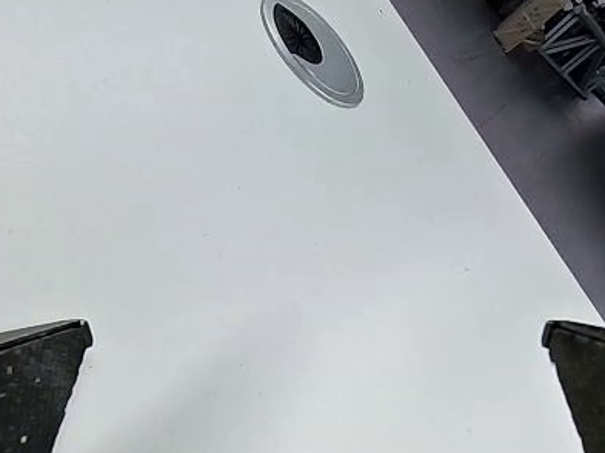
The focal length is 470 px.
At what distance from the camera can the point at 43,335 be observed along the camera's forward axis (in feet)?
0.273

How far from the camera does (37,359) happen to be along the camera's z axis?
0.082 meters

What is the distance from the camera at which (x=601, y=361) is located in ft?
0.248

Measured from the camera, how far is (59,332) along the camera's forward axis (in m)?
0.101
